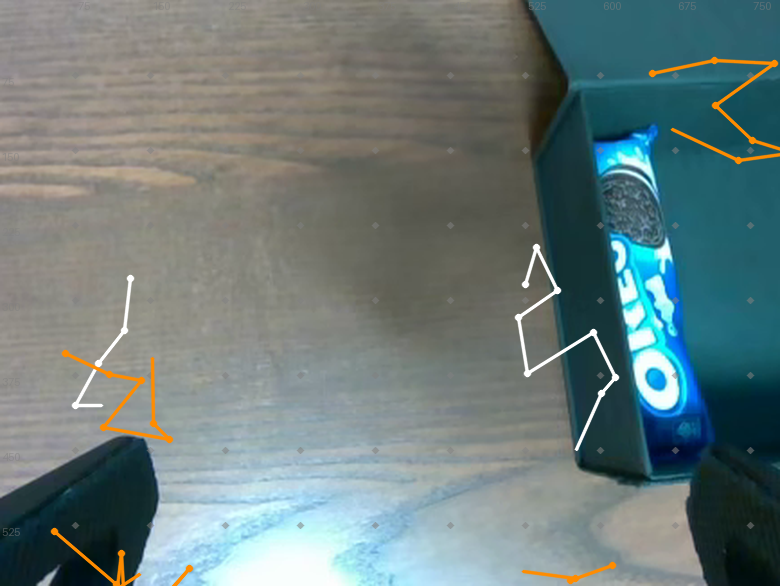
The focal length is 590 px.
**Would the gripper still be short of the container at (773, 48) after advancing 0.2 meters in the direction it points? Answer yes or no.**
Yes

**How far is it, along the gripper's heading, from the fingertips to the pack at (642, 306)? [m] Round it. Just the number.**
0.18

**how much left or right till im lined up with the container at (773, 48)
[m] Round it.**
0.18 to the right

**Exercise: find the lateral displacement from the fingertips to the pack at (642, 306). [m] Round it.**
0.11 to the right

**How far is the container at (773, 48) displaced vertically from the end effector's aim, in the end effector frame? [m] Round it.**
0.04 up

